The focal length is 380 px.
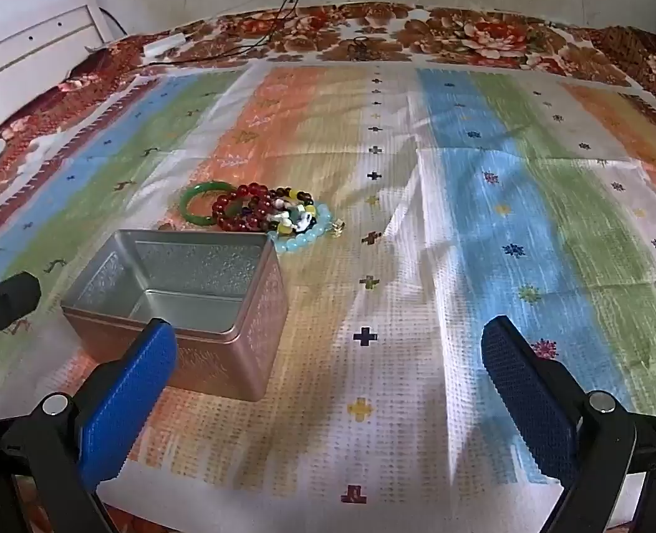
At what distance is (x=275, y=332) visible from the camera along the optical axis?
0.866 feet

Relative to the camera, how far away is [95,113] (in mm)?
692

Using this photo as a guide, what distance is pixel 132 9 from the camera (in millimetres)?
1027

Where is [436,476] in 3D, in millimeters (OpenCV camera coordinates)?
(60, 121, 188)

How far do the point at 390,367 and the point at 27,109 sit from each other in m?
1.11

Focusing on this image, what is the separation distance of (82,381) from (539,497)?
0.32 m

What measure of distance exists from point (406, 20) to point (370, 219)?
0.82 meters

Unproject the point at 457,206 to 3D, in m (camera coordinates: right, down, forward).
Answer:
(0.135, -0.061, 0.382)

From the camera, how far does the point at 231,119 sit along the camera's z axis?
58.6 centimetres

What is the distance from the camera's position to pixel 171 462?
206mm

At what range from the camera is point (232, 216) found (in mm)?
395

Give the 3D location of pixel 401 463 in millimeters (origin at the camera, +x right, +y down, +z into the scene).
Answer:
(41, 115, 198)

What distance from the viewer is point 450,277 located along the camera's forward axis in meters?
0.31

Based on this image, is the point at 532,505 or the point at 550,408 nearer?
the point at 550,408

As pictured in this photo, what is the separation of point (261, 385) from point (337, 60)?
770 millimetres

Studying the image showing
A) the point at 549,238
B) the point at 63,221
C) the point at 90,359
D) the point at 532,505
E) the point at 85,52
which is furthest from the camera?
the point at 85,52

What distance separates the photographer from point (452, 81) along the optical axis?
665mm

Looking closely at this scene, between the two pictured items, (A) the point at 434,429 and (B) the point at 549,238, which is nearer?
(A) the point at 434,429

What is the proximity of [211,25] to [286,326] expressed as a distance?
1140 mm

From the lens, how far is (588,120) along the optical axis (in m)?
0.54

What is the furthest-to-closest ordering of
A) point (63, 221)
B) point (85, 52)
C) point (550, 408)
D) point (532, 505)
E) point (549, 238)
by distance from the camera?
1. point (85, 52)
2. point (63, 221)
3. point (549, 238)
4. point (532, 505)
5. point (550, 408)

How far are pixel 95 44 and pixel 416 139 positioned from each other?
127.4cm

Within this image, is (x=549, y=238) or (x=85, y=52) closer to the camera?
(x=549, y=238)
